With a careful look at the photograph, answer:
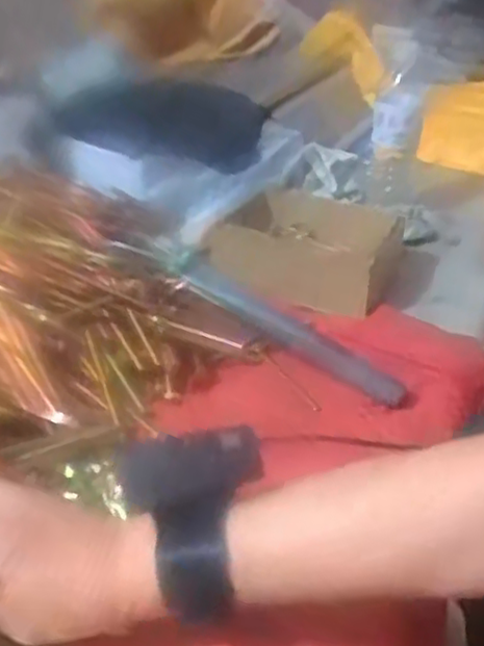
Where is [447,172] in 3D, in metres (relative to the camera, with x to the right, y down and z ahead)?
(0.301, -0.222, 1.026)

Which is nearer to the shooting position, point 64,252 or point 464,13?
point 64,252

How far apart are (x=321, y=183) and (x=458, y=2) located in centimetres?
154.4

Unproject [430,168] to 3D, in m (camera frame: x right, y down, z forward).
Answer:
(0.268, -0.221, 0.996)

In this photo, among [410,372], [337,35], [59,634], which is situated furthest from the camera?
[337,35]

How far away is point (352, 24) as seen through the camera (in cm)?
111.1

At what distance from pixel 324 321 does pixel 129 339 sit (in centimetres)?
18.8

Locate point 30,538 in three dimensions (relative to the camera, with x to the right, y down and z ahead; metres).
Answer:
(-0.112, 0.114, 0.383)

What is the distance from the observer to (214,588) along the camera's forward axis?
362 millimetres

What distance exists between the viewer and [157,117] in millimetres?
872

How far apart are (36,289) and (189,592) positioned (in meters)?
0.336

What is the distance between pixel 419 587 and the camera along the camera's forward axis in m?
0.324

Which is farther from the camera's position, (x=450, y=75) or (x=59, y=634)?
(x=450, y=75)

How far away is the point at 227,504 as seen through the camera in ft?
1.187

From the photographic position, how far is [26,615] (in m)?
0.363

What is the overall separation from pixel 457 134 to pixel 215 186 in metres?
0.496

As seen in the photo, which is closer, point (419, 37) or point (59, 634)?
point (59, 634)

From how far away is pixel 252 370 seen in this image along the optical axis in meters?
0.621

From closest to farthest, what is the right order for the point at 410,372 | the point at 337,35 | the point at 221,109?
1. the point at 410,372
2. the point at 221,109
3. the point at 337,35

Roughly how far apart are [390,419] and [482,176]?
0.629 meters

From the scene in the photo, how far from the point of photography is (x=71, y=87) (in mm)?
1599

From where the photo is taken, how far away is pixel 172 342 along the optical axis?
61.2cm

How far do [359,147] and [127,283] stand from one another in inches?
24.67
